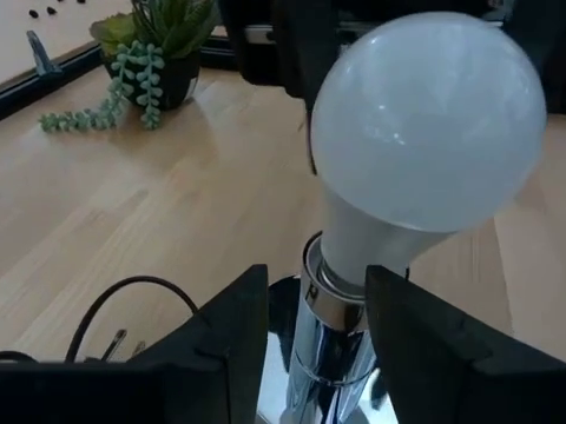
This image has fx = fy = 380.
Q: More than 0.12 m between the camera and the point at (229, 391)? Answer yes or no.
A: no
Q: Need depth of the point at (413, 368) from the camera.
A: around 0.074 m
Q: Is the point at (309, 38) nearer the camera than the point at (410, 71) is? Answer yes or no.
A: no
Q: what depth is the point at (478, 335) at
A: around 0.066 m
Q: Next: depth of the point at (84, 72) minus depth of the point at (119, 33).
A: around 0.111 m
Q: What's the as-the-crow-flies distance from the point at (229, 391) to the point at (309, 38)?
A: around 0.133 m
